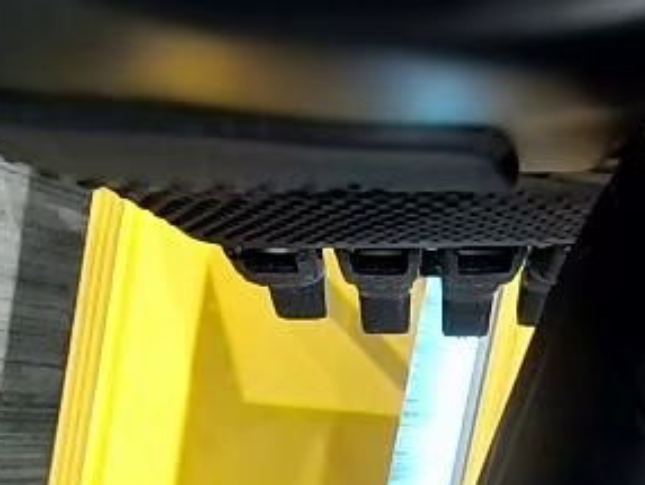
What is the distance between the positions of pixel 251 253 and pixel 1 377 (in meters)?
0.681

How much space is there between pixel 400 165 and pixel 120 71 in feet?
0.079

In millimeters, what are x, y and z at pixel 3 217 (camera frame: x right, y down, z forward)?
(-294, -16, 718)

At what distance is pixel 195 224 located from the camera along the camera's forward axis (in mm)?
100

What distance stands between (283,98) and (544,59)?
21 millimetres

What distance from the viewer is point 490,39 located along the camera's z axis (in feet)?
0.176

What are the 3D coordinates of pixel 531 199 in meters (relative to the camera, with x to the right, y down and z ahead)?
(0.024, -0.005, 0.080)

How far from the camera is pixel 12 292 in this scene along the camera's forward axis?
2.384ft

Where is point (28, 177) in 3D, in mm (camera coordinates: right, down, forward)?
(-274, -55, 731)

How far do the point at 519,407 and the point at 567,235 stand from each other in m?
0.030

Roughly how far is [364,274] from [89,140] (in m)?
0.086

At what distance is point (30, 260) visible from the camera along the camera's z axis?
0.738 metres

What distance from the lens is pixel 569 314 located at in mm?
65

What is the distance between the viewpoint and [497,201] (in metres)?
0.084

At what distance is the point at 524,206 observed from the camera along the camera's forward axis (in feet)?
0.271

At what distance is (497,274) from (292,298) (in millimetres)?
54

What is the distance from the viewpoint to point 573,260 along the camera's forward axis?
0.067 m

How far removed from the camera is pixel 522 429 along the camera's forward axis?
67 millimetres
